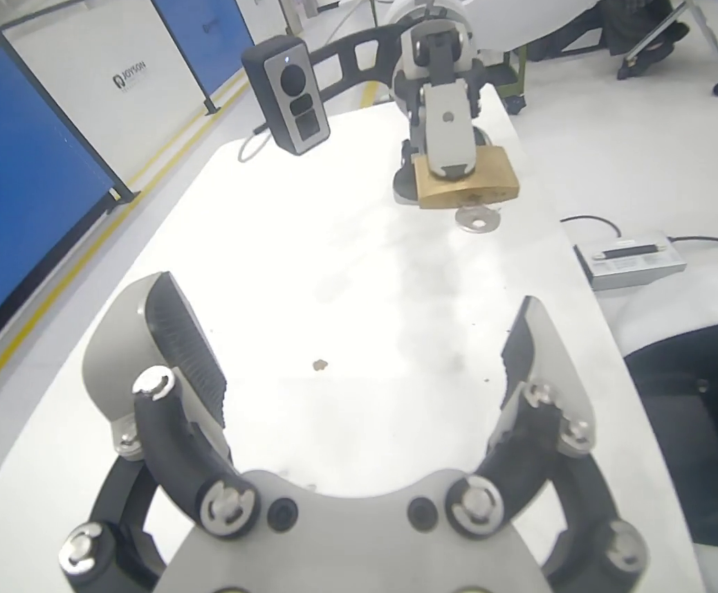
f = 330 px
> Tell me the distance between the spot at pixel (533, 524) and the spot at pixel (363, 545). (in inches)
7.8
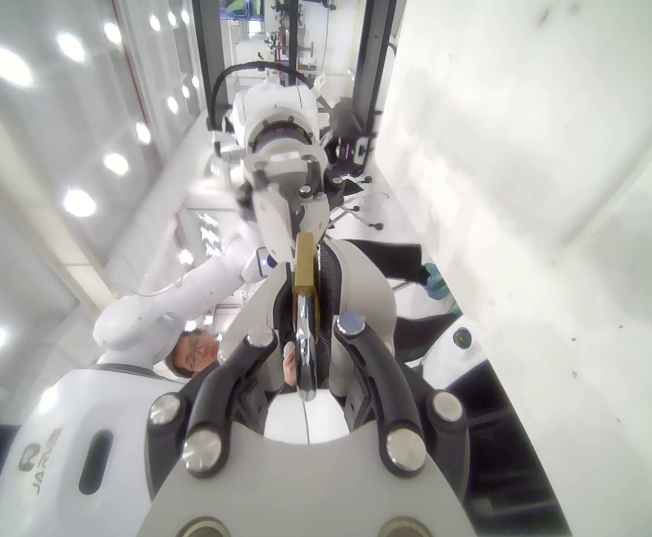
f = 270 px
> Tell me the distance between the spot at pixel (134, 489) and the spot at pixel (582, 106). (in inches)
21.0
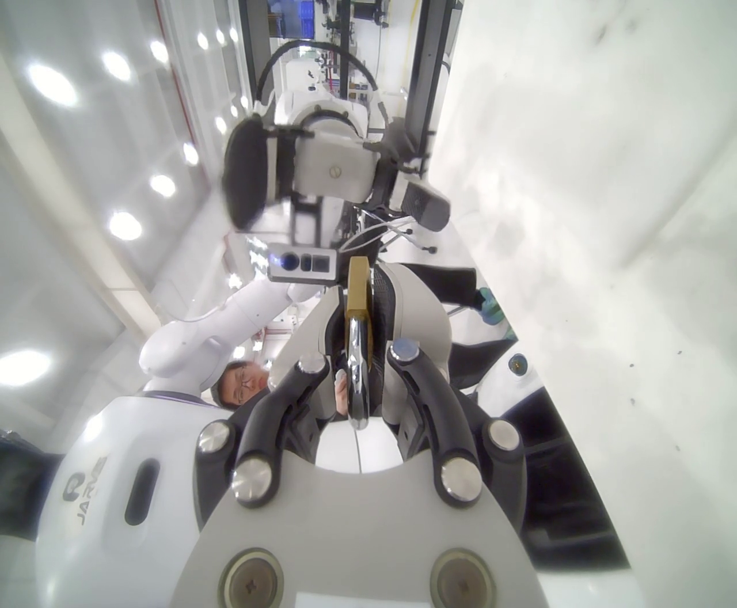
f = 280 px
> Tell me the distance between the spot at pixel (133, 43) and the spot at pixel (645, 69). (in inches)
203.6
